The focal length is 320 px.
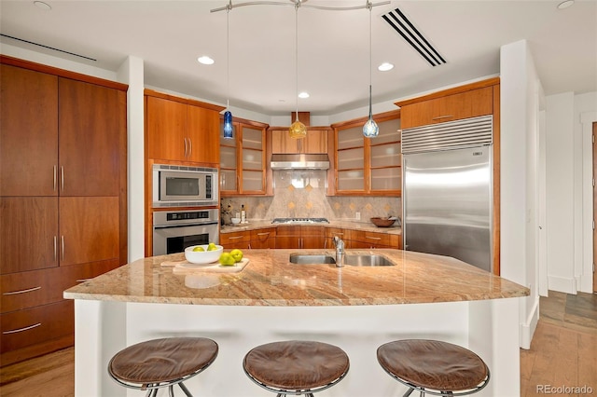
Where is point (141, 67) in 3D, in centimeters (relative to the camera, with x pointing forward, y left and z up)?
(305, 150, 125)

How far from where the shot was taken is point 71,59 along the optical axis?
2.99 m

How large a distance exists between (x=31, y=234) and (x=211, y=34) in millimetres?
2136

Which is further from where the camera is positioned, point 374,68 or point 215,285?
point 374,68

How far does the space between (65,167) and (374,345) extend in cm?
278

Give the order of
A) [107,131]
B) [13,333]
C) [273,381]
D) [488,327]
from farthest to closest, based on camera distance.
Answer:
[107,131], [13,333], [488,327], [273,381]

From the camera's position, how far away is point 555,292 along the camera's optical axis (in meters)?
4.22

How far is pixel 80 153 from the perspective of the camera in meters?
2.79

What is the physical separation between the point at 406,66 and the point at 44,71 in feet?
10.5

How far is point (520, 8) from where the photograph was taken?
86.1 inches

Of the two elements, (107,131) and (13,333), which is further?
(107,131)

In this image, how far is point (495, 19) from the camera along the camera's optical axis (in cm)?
230

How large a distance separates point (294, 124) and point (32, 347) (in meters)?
2.73

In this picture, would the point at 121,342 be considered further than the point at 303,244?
No

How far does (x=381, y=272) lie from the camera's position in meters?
1.74

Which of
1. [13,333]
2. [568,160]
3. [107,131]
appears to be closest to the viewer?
[13,333]

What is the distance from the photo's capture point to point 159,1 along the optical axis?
83.0 inches

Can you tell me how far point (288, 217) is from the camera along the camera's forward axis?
5109 millimetres

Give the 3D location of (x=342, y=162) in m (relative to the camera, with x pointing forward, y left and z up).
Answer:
(4.68, -0.65, 0.53)

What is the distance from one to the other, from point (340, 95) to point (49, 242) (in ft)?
11.2

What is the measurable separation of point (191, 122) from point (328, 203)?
8.08 ft

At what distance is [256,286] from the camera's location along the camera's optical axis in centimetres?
149

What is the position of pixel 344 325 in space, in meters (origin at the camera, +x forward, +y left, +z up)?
(1.61, -0.23, -0.64)
